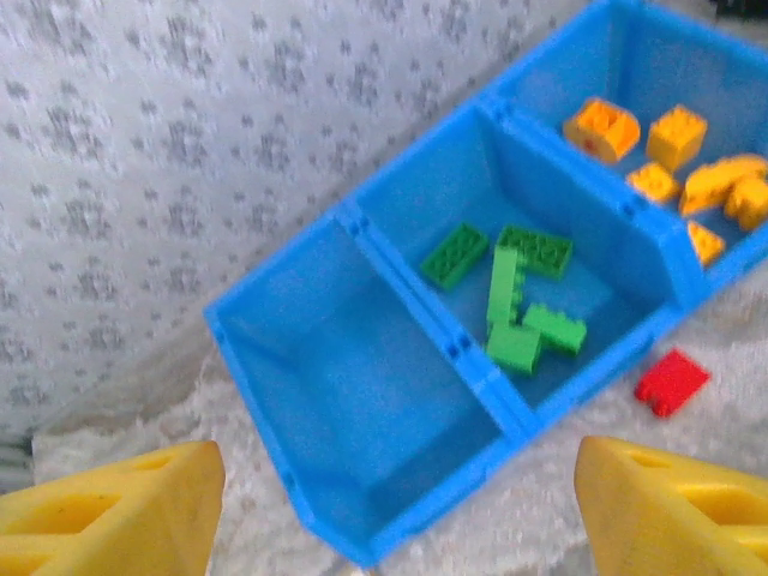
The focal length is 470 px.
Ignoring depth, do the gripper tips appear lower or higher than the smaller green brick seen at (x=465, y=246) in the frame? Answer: Lower.
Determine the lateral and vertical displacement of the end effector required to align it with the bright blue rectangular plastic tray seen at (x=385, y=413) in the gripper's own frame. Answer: 0.8 centimeters to the left, 21.6 centimeters down.
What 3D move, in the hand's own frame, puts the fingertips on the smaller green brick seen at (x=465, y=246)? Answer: 6.6 centimeters to the right, 8.5 centimeters down, 35.3 centimeters forward.
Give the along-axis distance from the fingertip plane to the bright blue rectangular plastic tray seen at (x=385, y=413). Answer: About 27.0 centimeters.
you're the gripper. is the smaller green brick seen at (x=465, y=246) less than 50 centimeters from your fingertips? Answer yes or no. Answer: yes
